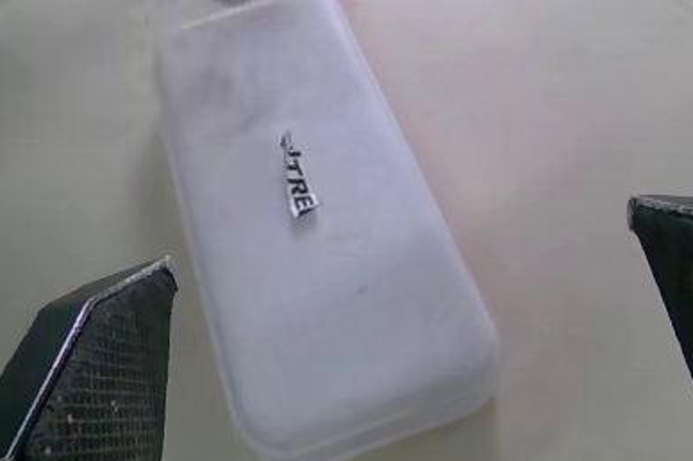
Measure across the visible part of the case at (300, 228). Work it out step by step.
Real size ≈ 9.0 cm
Endpoints: (194, 264), (426, 187)
Size in the image = √((426 − 194)² + (264 − 187)²) = 244 px
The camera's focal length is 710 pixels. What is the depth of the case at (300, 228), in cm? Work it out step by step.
Depth = focal length × real size / size in the image = 710 × 9.0 / 244 = 26.2 cm
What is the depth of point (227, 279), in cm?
25.2
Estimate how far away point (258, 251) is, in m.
0.256
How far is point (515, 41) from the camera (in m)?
0.327
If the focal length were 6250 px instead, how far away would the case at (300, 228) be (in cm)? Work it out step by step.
Depth = focal length × real size / size in the image = 6250 × 9.0 / 244 = 230.5 cm
